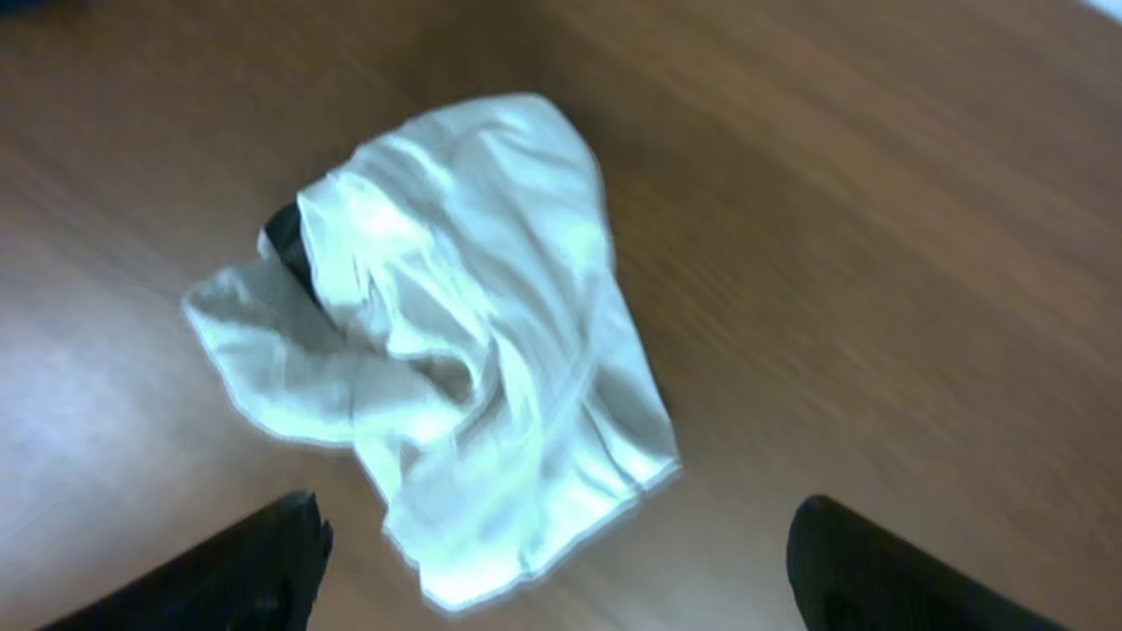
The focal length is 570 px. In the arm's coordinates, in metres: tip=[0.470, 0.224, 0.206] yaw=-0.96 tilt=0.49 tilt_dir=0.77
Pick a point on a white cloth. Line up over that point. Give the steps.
White cloth: pixel (465, 370)
Spot straight below the gripper: (588, 409)
Error right in the picture ≈ -0.044 m
Error up in the picture ≈ 0.020 m
Picture right, in the arm's axes = (cos(yaw), sin(yaw)) = (cos(-0.96), sin(-0.96)) = (0.574, -0.819)
Picture up, in the arm's axes = (-sin(yaw), cos(yaw)) = (0.819, 0.574)
Move = error right × picture right + error up × picture up = -0.044 × (0.574, -0.819) + 0.020 × (0.819, 0.574) = (-0.009, 0.048) m
Target = tip + move = (0.470, 0.224) + (-0.009, 0.048) = (0.461, 0.272) m
Distance to move = √((-0.009)² + 0.048²) = 0.049 m
Lined up before moving (within 0.02 m)? 0.049 ≥ 0.02, so no
